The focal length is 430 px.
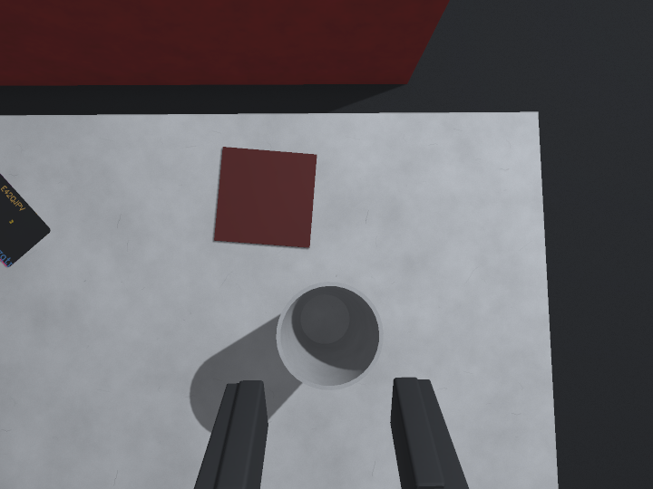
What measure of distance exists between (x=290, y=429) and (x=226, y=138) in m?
0.291

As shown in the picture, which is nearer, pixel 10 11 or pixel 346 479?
pixel 346 479

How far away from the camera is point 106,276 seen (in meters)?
0.416

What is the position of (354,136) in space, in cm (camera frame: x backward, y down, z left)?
(-43.4, -10.9, -2.8)

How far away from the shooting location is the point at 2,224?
0.415 metres

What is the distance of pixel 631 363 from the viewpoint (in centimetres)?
104.4

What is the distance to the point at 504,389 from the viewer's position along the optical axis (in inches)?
16.60

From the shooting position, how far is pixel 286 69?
982 mm

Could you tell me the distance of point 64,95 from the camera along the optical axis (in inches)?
40.95

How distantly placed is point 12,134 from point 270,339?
32.3 centimetres

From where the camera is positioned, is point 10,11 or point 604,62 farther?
point 604,62

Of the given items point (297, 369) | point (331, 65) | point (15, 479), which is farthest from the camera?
point (331, 65)

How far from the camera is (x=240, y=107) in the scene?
105.3cm

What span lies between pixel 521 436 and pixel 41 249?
1.635ft

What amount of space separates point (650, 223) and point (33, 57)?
147.1 centimetres

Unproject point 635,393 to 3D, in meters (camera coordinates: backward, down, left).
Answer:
(-1.040, 0.360, -0.745)

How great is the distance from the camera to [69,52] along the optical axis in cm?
89.2
